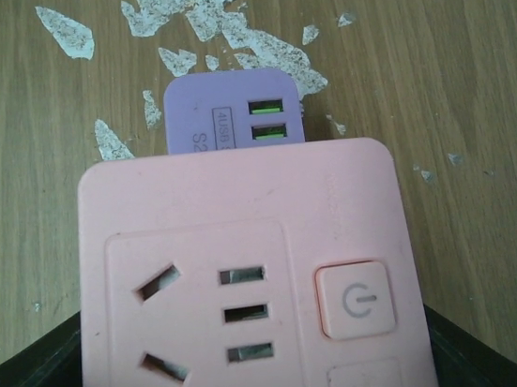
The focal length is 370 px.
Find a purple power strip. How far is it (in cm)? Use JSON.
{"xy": [228, 110], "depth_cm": 13.1}
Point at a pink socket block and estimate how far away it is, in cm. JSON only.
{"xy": [249, 276], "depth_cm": 6.6}
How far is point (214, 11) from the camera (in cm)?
17.1
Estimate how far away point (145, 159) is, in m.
0.067
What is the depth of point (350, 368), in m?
0.062
